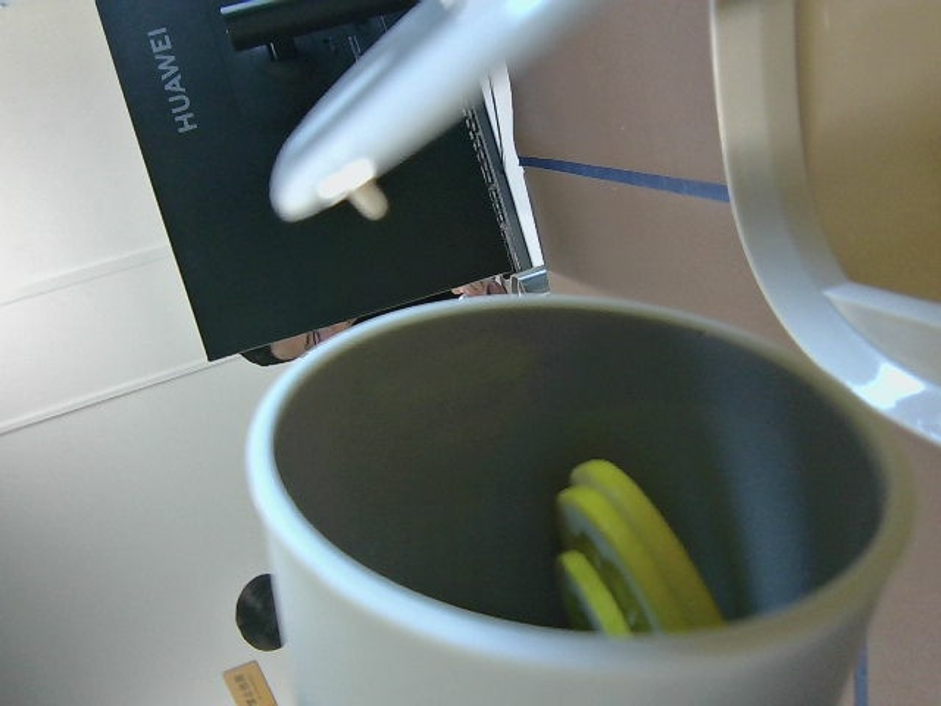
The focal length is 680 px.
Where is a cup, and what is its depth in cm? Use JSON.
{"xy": [416, 447], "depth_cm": 13.1}
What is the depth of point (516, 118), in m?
0.655
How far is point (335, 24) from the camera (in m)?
0.639
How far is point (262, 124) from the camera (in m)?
0.674
